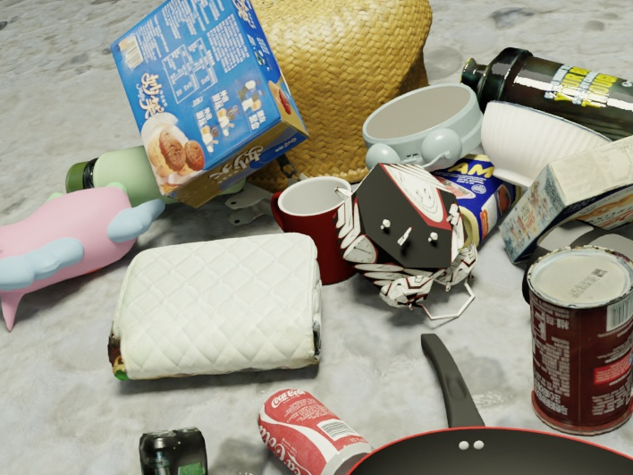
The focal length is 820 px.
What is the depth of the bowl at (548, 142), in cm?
76.1
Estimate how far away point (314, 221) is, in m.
0.796
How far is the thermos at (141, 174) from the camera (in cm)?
100.3
